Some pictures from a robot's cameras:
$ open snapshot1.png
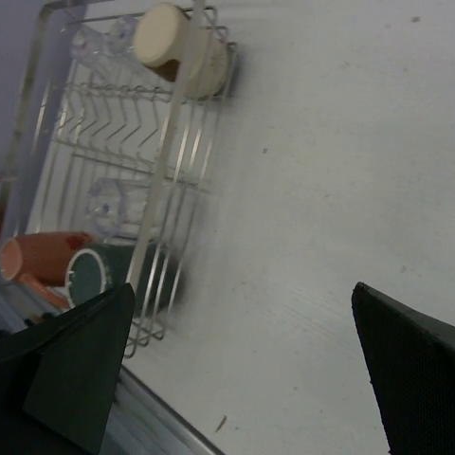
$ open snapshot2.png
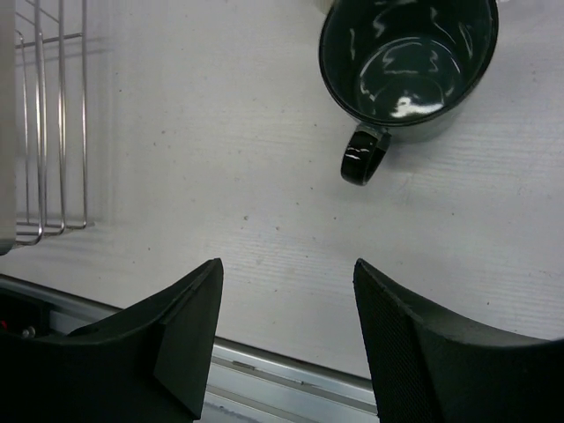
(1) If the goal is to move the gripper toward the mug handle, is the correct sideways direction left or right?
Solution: Right.
